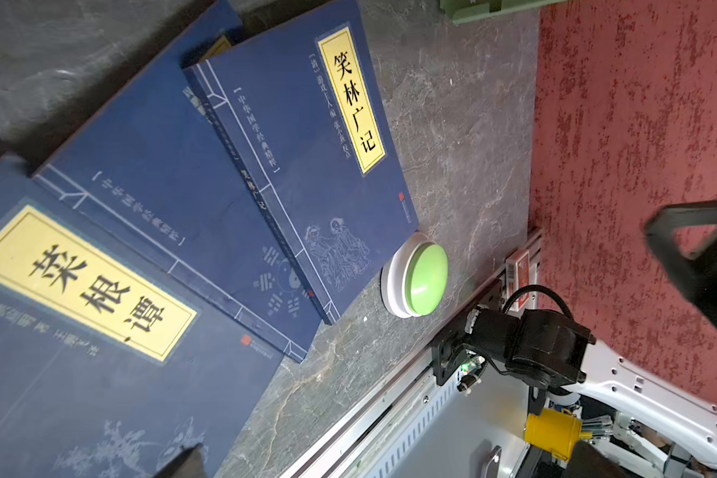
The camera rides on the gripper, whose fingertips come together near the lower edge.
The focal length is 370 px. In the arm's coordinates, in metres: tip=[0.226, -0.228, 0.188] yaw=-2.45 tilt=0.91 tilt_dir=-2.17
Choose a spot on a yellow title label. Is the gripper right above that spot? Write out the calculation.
Yellow title label: pixel (37, 257)
Spot straight below the gripper: (151, 309)
Error right in the picture ≈ -0.039 m
Error up in the picture ≈ 0.035 m
Picture right, in the arm's axes = (cos(yaw), sin(yaw)) = (cos(-2.45), sin(-2.45)) = (-0.770, -0.638)
Picture up, in the arm's axes = (-sin(yaw), cos(yaw)) = (0.638, -0.770)
Move = error right * picture right + error up * picture up = -0.039 * (-0.770, -0.638) + 0.035 * (0.638, -0.770) = (0.052, -0.002) m
Goal = tip + move = (0.226, -0.228) + (0.052, -0.002) = (0.278, -0.230) m
Distance to move = sqrt(0.052^2 + (-0.002)^2) = 0.052 m
Lined up (within 0.02 m)? 0.052 >= 0.02, so no
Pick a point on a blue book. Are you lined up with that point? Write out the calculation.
Blue book: pixel (287, 92)
Spot straight below the gripper: (151, 309)
Error right in the picture ≈ 0.090 m
Error up in the picture ≈ 0.109 m
Picture right, in the arm's axes = (cos(yaw), sin(yaw)) = (cos(-2.45), sin(-2.45)) = (-0.770, -0.638)
Picture up, in the arm's axes = (-sin(yaw), cos(yaw)) = (0.638, -0.770)
Move = error right * picture right + error up * picture up = 0.090 * (-0.770, -0.638) + 0.109 * (0.638, -0.770) = (0.000, -0.141) m
Goal = tip + move = (0.226, -0.228) + (0.000, -0.141) = (0.226, -0.369) m
Distance to move = sqrt(0.000^2 + (-0.141)^2) = 0.141 m
Lined up (within 0.02 m)? 0.141 >= 0.02, so no
